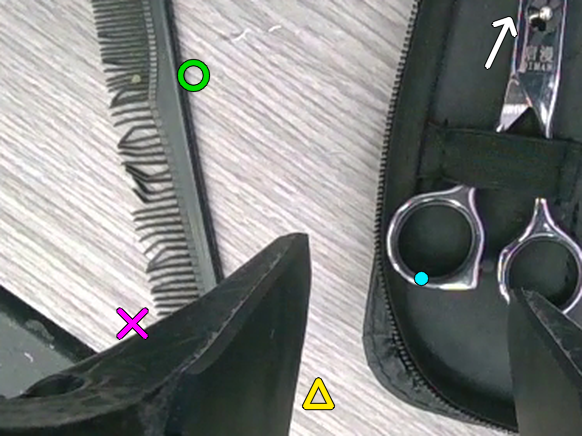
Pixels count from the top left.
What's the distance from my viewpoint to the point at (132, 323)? 0.232 meters.
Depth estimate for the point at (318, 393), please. 0.217 meters.
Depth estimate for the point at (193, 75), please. 0.200 meters.
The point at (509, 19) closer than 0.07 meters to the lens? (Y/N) N.
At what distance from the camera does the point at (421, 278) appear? 0.179 meters.
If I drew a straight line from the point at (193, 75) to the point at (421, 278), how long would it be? 0.087 meters.
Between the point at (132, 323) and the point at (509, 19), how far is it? 0.152 meters.
